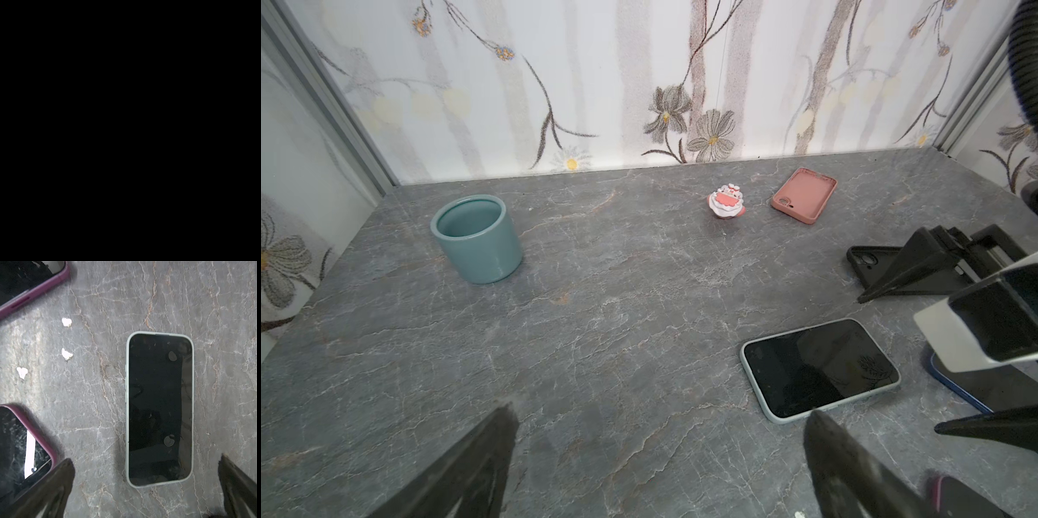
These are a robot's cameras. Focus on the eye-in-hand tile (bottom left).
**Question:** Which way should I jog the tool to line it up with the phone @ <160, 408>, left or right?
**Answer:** right

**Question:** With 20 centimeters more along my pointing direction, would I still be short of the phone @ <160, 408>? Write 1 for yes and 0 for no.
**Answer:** 0

